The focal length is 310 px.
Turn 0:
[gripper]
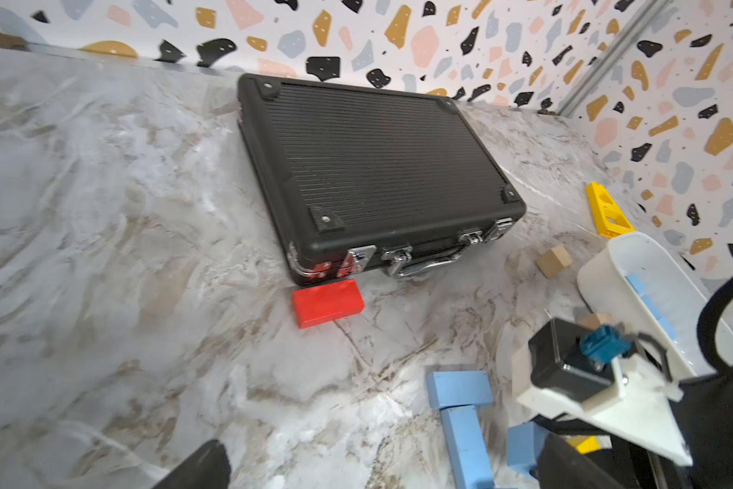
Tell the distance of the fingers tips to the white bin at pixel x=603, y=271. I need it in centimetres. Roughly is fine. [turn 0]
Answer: 44 cm
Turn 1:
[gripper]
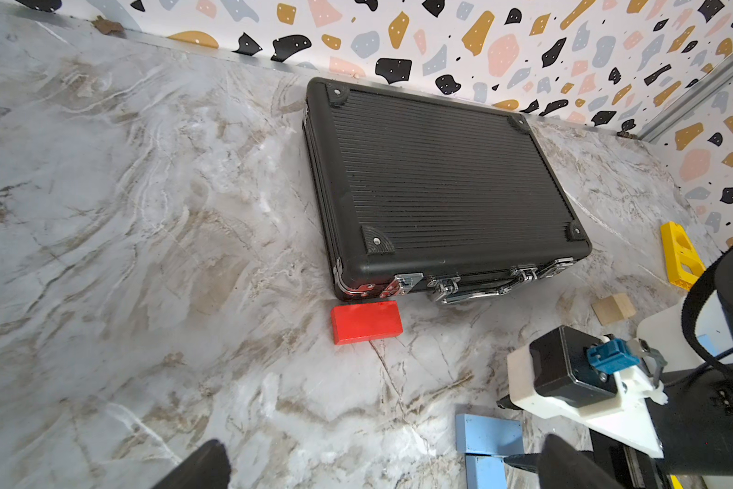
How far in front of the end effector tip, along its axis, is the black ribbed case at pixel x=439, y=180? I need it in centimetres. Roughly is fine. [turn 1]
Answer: 25 cm
